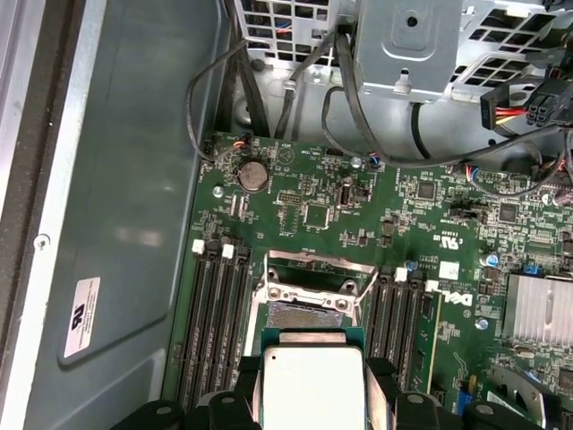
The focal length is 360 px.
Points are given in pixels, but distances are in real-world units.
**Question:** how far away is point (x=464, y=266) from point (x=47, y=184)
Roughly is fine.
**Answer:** 24 centimeters

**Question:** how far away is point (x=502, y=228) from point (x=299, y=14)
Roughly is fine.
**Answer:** 20 centimeters

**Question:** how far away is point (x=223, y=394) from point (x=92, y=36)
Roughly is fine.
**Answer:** 12 centimeters

